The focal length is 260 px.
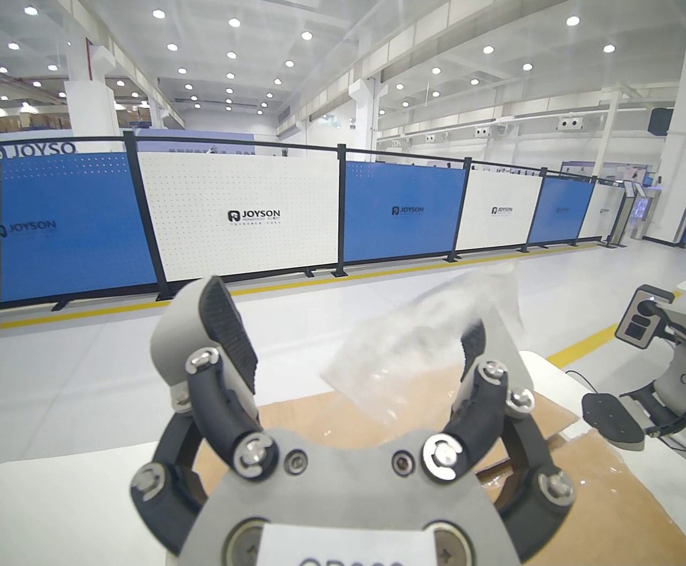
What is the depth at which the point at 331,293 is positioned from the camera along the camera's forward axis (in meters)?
2.17

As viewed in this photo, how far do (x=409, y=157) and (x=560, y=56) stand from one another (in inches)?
313.49

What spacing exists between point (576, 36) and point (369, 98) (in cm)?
577.8

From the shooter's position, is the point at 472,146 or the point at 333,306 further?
the point at 472,146

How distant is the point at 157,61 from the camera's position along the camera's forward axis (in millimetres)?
7903

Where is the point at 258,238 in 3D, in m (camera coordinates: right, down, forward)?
(-0.762, -0.377, 2.118)

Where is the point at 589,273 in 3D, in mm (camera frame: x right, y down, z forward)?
(2793, -113, 2850)

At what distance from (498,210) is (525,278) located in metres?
0.93

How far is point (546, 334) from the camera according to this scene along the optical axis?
1741mm

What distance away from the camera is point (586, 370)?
140.5 cm

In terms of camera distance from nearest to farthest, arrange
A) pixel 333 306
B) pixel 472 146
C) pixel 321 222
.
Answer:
pixel 333 306 → pixel 321 222 → pixel 472 146

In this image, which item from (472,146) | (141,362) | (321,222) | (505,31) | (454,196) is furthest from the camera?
(472,146)

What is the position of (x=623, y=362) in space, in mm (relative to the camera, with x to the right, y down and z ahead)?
(1692, 493, 1453)

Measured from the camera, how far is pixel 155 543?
0.818ft

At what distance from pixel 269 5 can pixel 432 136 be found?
19.547 ft

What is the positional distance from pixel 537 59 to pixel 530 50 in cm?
34.6

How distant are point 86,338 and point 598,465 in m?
2.25

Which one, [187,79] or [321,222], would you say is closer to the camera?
[321,222]

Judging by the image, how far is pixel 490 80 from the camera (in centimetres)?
759.1

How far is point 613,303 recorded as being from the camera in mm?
2185

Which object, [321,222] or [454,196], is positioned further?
[454,196]

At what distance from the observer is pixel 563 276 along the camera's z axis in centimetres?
274.9

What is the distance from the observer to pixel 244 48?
25.115 ft
